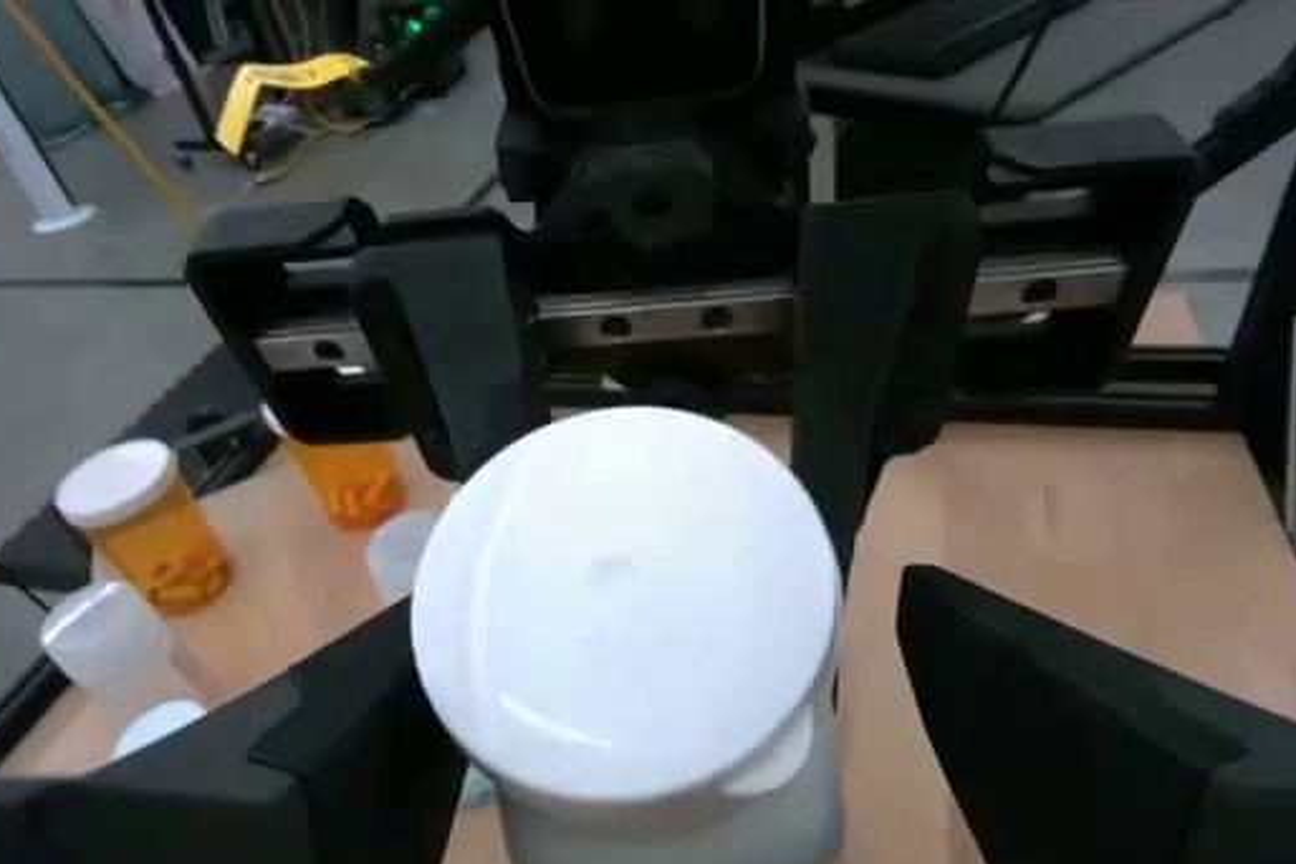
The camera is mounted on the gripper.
need width of the white cap at (x=625, y=594)
roughly 0.040 m
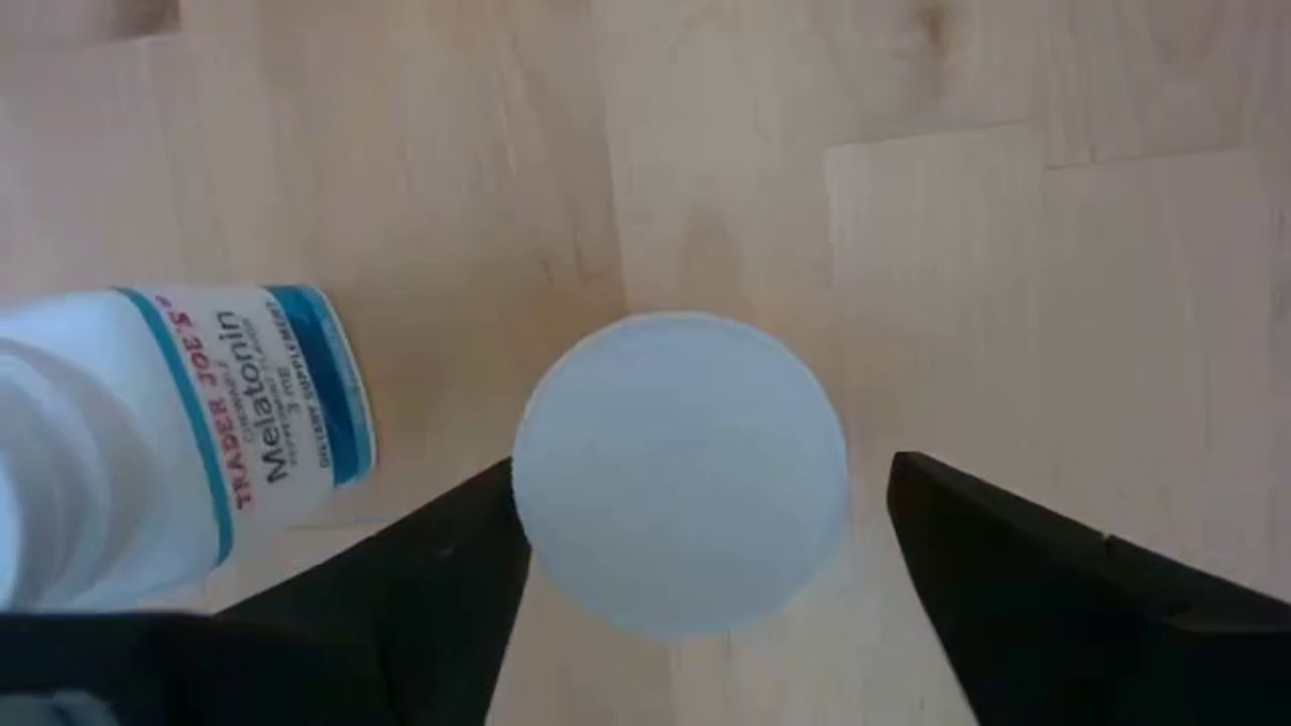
need width of the white-capped bottle at (x=680, y=474)
roughly 0.044 m
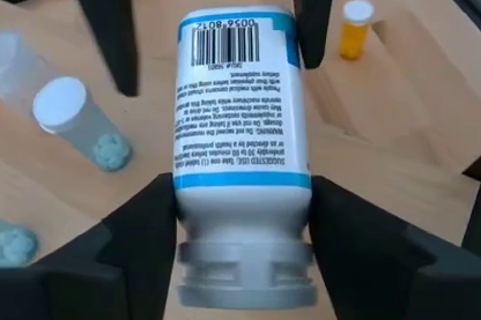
need width of the blue-edged label at (x=238, y=104)
roughly 0.035 m
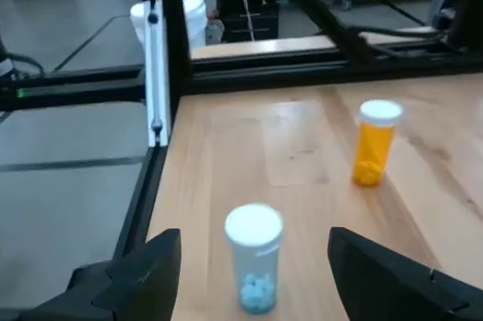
need width of the pale blue bottle at (x=252, y=257)
roughly 0.022 m
